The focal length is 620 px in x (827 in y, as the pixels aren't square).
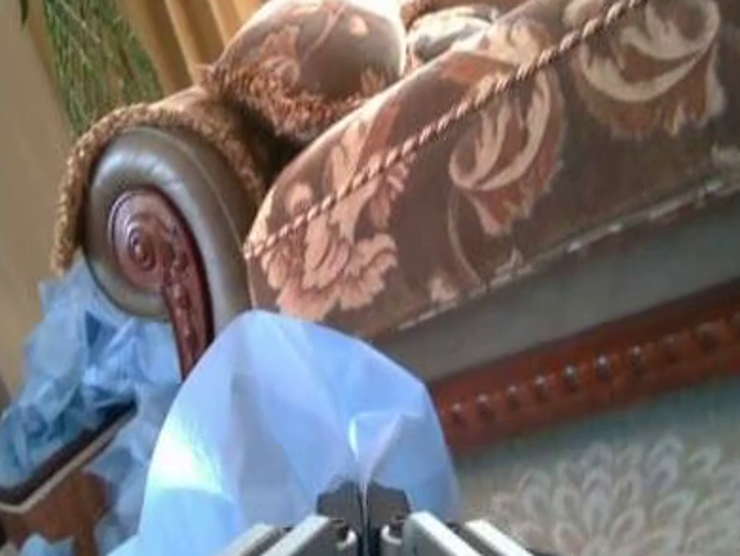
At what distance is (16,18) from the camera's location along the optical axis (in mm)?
2336

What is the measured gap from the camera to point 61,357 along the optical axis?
4.545 feet

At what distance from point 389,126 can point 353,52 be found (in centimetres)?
22.8

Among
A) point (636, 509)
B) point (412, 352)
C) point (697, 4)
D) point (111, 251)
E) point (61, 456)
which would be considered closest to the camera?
point (697, 4)

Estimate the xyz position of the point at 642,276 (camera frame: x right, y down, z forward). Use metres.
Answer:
(0.325, -0.001, 0.771)

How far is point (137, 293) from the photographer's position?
3.262ft

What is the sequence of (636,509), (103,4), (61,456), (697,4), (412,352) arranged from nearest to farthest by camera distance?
(697,4)
(636,509)
(412,352)
(61,456)
(103,4)

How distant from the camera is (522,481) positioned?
0.92 meters

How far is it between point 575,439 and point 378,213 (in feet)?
1.34

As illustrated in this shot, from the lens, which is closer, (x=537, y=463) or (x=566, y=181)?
(x=566, y=181)

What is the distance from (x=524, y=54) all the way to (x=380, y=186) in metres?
0.20

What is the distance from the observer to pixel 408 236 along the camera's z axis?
764 millimetres

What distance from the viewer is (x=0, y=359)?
214.7 centimetres

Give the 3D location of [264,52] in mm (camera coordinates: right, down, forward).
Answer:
(-167, -264, 961)

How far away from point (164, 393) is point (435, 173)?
81.4 cm

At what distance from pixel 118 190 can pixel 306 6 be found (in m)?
0.38

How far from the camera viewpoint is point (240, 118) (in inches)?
38.36

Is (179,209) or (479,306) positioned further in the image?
(179,209)

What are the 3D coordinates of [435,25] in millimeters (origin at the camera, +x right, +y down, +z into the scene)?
(132, -392, 1308)

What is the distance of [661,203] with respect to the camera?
0.67 meters

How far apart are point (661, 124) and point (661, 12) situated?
82 mm

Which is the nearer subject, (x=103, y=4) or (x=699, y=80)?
(x=699, y=80)

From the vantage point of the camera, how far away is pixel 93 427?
4.698 ft
